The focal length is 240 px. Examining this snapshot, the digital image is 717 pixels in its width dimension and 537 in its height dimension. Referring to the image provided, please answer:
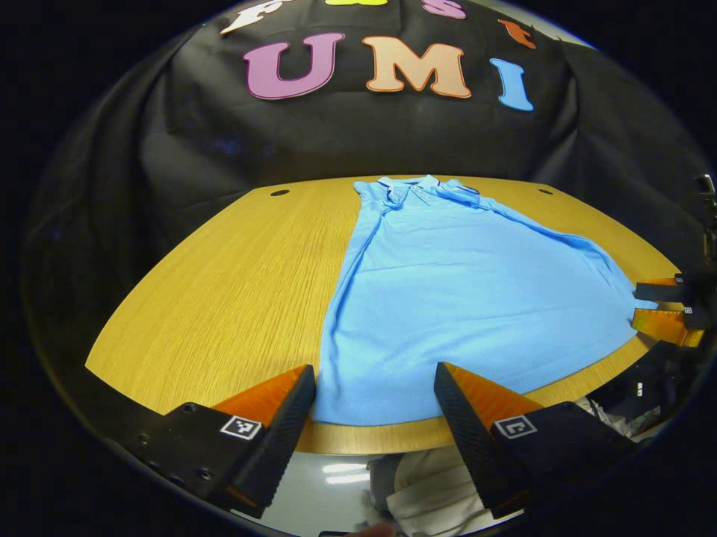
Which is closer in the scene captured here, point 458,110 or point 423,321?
point 423,321

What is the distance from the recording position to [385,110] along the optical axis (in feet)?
1.88

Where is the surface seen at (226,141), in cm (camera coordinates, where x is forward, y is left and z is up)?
(57.8, 43.2, 46.4)

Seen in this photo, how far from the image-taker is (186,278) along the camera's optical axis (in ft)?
0.91

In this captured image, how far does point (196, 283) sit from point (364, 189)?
0.42 metres

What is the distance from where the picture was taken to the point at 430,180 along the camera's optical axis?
1.906 ft

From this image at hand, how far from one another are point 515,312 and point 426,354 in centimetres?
10.1

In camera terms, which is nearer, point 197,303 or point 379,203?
point 197,303

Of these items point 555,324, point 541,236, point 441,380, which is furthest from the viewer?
point 541,236

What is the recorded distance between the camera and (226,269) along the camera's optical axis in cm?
28.9

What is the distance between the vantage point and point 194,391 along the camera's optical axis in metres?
0.13

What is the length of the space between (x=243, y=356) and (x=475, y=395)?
0.564 feet

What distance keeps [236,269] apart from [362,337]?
0.671ft

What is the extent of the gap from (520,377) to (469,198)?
1.245ft

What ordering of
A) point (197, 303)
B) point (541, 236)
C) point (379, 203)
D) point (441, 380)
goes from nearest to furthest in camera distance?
point (441, 380) < point (197, 303) < point (541, 236) < point (379, 203)

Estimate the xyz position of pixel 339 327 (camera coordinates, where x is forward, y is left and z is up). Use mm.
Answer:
(193, 16, -56)

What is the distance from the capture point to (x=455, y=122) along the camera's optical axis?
58.7 centimetres

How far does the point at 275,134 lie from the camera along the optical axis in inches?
23.68

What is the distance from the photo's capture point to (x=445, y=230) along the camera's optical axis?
32.9 cm

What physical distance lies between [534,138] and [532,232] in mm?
679

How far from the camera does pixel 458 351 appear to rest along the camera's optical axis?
0.16m

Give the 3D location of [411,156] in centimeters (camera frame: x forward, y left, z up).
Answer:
(67.2, -16.3, 40.6)

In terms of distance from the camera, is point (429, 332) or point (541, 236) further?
point (541, 236)
